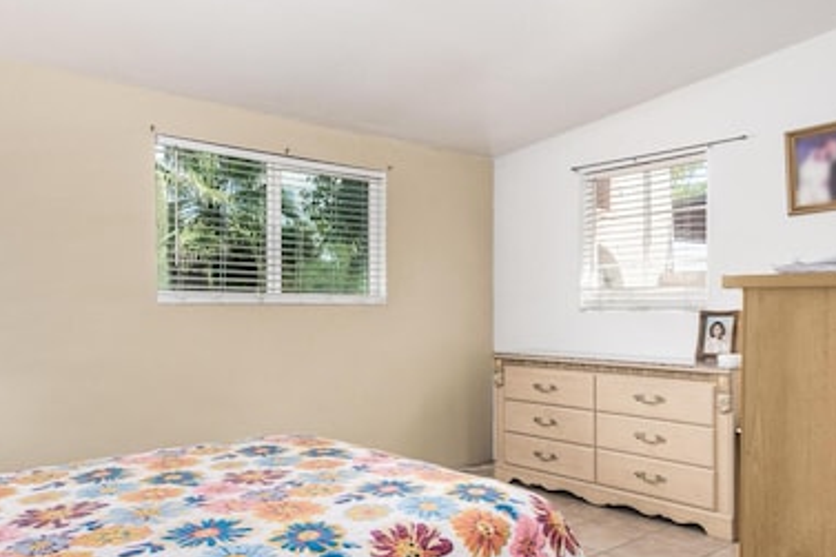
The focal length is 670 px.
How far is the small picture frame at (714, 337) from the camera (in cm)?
355.9
